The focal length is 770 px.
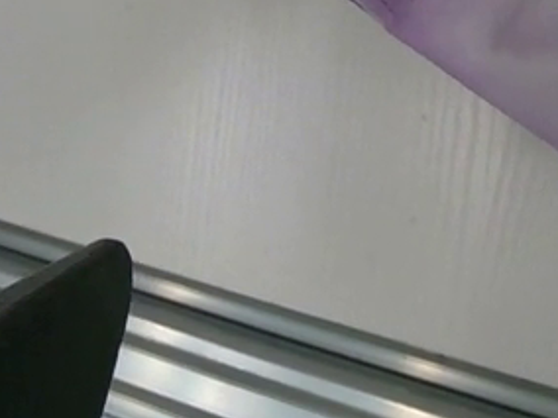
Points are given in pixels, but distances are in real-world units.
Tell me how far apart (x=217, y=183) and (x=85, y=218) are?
0.271 ft

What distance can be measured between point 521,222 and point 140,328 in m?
0.21

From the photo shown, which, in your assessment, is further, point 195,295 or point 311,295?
point 195,295

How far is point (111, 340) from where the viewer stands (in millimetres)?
147

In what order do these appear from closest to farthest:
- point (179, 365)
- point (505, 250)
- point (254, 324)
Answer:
point (505, 250), point (254, 324), point (179, 365)

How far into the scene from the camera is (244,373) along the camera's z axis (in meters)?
0.39

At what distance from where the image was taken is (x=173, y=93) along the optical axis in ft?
1.20

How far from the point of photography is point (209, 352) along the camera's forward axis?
399mm

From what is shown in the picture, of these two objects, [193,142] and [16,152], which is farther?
[16,152]

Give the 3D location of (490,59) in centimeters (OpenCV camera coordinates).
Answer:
(8.3, -5.9, 29.2)

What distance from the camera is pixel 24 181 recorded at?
422mm

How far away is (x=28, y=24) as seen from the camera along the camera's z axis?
393 mm

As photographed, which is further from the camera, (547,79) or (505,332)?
(505,332)

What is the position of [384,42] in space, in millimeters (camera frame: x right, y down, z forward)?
(44, -69, 313)

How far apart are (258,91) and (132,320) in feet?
0.48

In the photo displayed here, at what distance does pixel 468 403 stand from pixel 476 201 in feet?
0.31

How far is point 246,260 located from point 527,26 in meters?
0.17

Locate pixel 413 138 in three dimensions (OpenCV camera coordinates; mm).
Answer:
(57, -30, 320)

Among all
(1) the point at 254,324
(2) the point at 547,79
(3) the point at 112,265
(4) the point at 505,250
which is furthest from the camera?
(1) the point at 254,324

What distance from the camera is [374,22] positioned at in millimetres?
312

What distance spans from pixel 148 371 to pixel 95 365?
28.8 centimetres

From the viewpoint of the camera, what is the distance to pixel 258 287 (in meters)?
0.38

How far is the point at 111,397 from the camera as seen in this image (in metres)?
0.43
